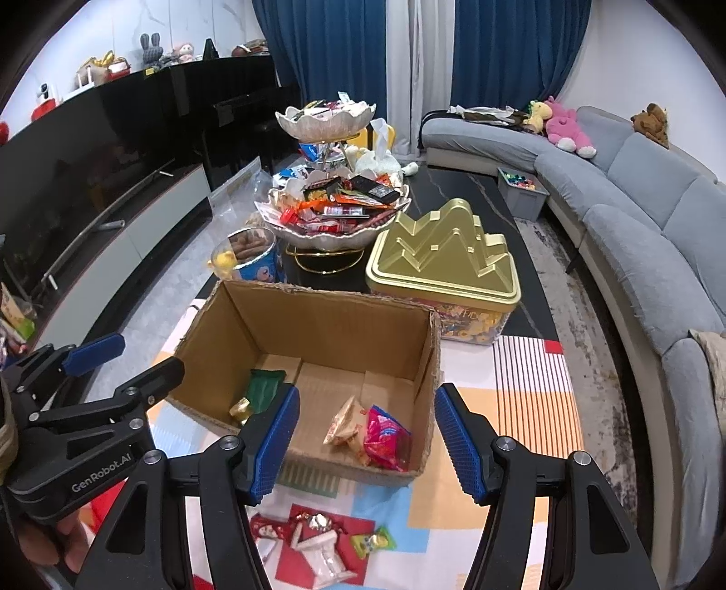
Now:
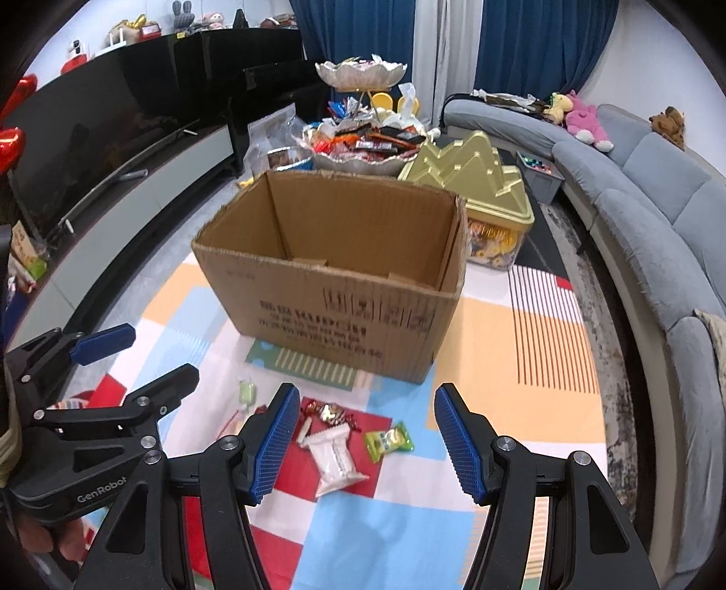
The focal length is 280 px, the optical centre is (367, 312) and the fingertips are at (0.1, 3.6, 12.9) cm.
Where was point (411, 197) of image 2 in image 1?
[381, 312]
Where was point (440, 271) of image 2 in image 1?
[418, 373]
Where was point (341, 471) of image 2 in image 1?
[332, 573]
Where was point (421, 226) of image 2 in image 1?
[394, 336]
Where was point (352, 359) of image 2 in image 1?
[335, 466]
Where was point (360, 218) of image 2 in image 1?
[328, 328]
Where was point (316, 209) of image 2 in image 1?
[282, 318]
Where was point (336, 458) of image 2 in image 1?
[326, 562]
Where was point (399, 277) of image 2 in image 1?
[376, 376]
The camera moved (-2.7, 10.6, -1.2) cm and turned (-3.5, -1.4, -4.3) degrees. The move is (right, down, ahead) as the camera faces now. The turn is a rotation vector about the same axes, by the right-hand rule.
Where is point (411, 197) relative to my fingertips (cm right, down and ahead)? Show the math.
Match in image 1: (381, 312)
Lens distortion: too large to triangulate
Depth ≈ 27.4 cm
Right of the camera ≈ 4.7 cm
Down from the camera ≈ -12.0 cm
Offset = (right, down, depth) - fingertips = (4.7, -12.0, 27.4) - (0.1, 3.6, 12.9) = (4.6, -15.6, 14.5) cm
Would the fingertips close on that exact spot? no
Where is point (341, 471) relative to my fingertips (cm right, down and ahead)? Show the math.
Match in image 1: (332, 573)
Lens distortion: too large to triangulate
Depth ≈ 21.1 cm
Right of the camera ≈ -2.2 cm
Down from the camera ≈ 13.6 cm
Offset = (right, down, depth) - fingertips = (-2.2, 13.6, 21.1) - (0.1, 3.6, 12.9) = (-2.3, 10.0, 8.2) cm
Would the fingertips close on that exact spot? no
